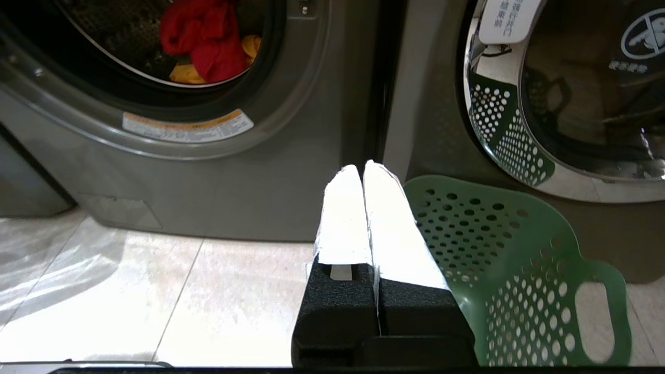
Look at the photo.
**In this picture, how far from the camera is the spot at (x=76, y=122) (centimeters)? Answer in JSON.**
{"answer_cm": 58.5}

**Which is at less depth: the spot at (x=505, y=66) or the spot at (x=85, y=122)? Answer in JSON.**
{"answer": "spot at (x=505, y=66)"}

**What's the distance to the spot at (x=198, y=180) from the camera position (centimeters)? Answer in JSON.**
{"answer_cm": 66.0}

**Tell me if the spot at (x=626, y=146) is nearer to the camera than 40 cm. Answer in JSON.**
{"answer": false}

